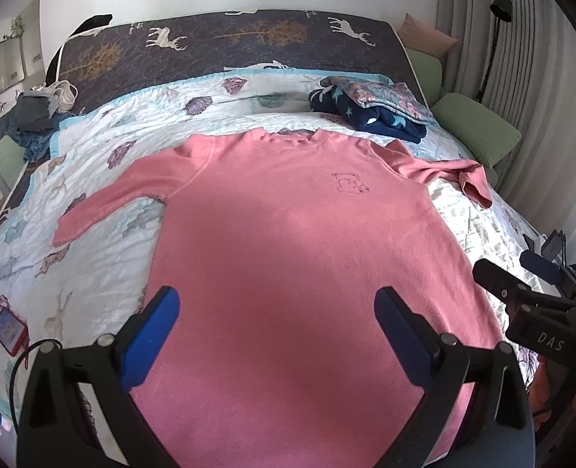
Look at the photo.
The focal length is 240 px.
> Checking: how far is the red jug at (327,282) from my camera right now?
I'd need a view that shows the red jug, and this one doesn't.
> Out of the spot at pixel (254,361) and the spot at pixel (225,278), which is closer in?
The spot at pixel (254,361) is the nearer one.
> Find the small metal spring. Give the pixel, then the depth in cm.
I can't see the small metal spring here.
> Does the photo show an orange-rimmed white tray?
No.
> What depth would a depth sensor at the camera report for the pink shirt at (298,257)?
That's 26.4 centimetres.
